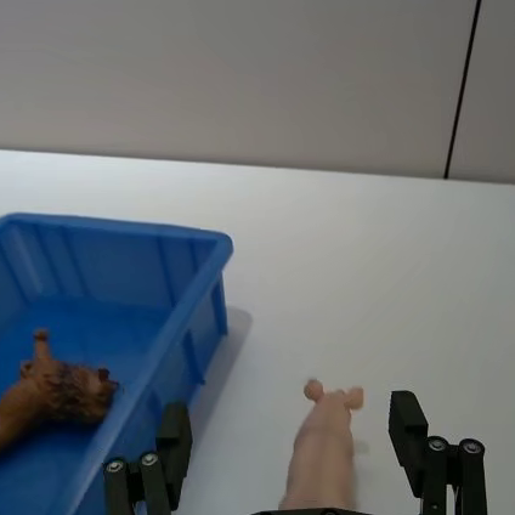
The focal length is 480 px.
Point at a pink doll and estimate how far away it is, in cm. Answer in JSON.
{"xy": [320, 482], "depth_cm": 20.3}
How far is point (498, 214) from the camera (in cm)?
45.8
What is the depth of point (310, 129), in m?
0.529
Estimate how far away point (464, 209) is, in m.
0.468
